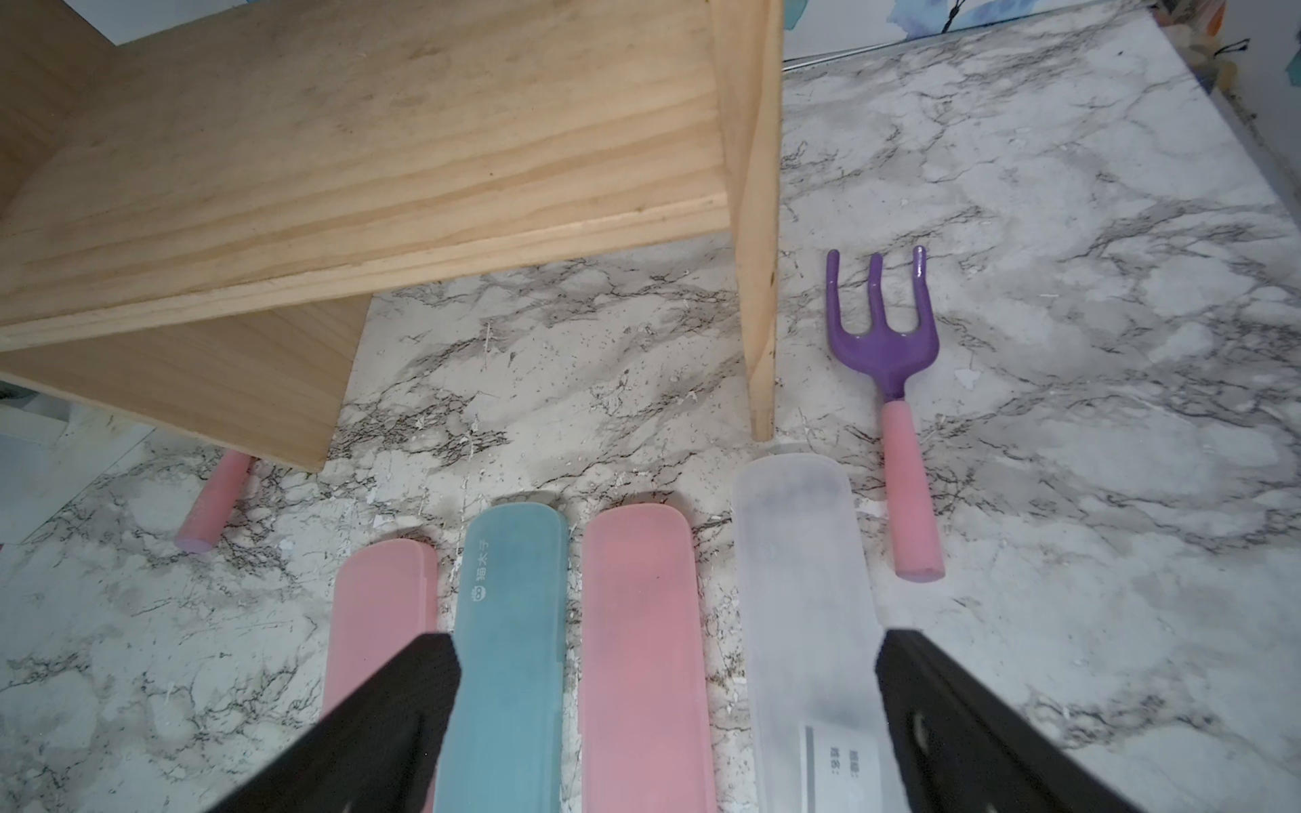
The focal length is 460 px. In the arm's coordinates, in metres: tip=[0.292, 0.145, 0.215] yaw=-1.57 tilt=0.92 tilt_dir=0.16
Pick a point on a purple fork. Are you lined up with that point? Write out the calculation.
Purple fork: pixel (888, 353)
Going straight down, the gripper lands at: (734, 646)
Gap right in the picture ≈ 0.118 m
Gap up in the picture ≈ 0.172 m
Picture right, in the arm's axes = (cos(yaw), sin(yaw)) = (cos(-1.57), sin(-1.57)) = (0.001, -1.000)
Picture up, in the arm's axes = (-sin(yaw), cos(yaw)) = (1.000, 0.001)
Move = gap right × picture right + gap up × picture up = 0.118 × (0.001, -1.000) + 0.172 × (1.000, 0.001) = (0.172, -0.118) m
New position = tip + move = (0.292, 0.145) + (0.172, -0.118) = (0.464, 0.027) m
Length of the move = √(0.172² + (-0.118)²) = 0.209 m
Lined up (within 0.02 m)? 0.209 ≥ 0.02, so no
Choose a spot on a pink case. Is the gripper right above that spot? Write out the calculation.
Pink case: pixel (644, 706)
Going straight down, the gripper lands at: (734, 646)
Gap right in the picture ≈ -0.055 m
Gap up in the picture ≈ -0.031 m
Picture right, in the arm's axes = (cos(yaw), sin(yaw)) = (cos(-1.57), sin(-1.57)) = (0.001, -1.000)
Picture up, in the arm's axes = (-sin(yaw), cos(yaw)) = (1.000, 0.001)
Move = gap right × picture right + gap up × picture up = -0.055 × (0.001, -1.000) + (-0.031) × (1.000, 0.001) = (-0.031, 0.055) m
New position = tip + move = (0.292, 0.145) + (-0.031, 0.055) = (0.261, 0.200) m
Length of the move = √((-0.031)² + 0.055²) = 0.063 m
Lined up (within 0.02 m)? 0.063 ≥ 0.02, so no
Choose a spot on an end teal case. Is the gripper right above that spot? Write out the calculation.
End teal case: pixel (499, 760)
Going straight down, the gripper lands at: (734, 646)
Gap right in the picture ≈ -0.146 m
Gap up in the picture ≈ -0.061 m
Picture right, in the arm's axes = (cos(yaw), sin(yaw)) = (cos(-1.57), sin(-1.57)) = (0.001, -1.000)
Picture up, in the arm's axes = (-sin(yaw), cos(yaw)) = (1.000, 0.001)
Move = gap right × picture right + gap up × picture up = -0.146 × (0.001, -1.000) + (-0.061) × (1.000, 0.001) = (-0.061, 0.146) m
New position = tip + move = (0.292, 0.145) + (-0.061, 0.146) = (0.231, 0.291) m
Length of the move = √((-0.061)² + 0.146²) = 0.158 m
Lined up (within 0.02 m)? 0.158 ≥ 0.02, so no
